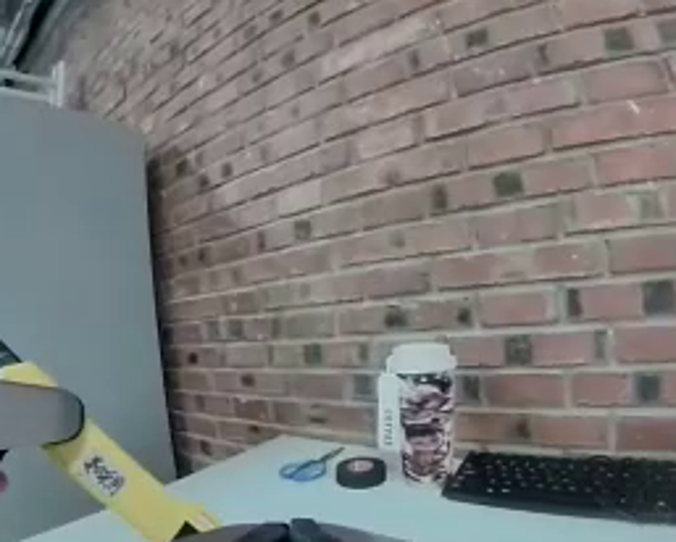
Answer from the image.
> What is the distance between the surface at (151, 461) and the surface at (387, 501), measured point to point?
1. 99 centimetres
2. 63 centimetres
2
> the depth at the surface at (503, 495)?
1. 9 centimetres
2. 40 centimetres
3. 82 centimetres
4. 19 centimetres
2
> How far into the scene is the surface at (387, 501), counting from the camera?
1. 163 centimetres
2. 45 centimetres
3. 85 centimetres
2
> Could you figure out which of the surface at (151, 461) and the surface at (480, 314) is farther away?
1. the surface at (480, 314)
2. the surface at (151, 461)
2
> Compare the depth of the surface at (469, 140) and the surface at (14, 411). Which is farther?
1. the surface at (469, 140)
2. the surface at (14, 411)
1
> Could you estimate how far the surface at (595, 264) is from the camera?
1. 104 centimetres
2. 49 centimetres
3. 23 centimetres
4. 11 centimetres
2
